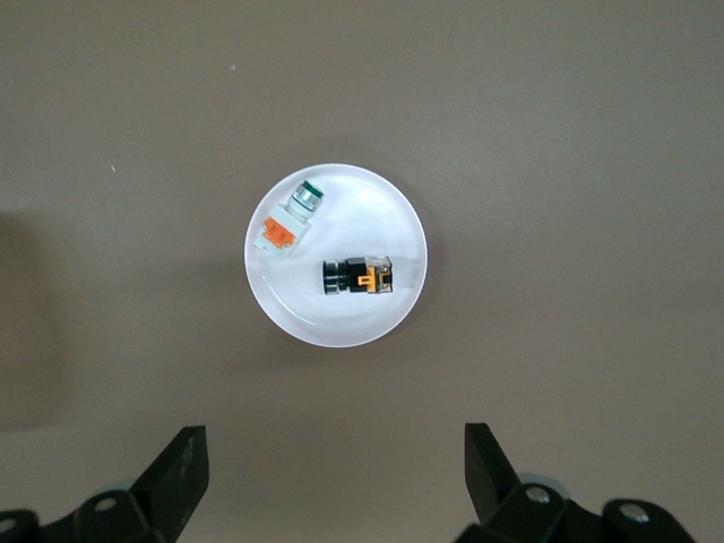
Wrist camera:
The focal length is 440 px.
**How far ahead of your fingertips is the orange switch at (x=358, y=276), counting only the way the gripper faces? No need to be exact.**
Still 26cm.

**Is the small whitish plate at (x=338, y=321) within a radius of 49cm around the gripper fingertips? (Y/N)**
Y

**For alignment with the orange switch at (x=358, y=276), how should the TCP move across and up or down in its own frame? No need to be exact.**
The gripper should go 1cm right and 3cm up.

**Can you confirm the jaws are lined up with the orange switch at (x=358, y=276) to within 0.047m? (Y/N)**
Y

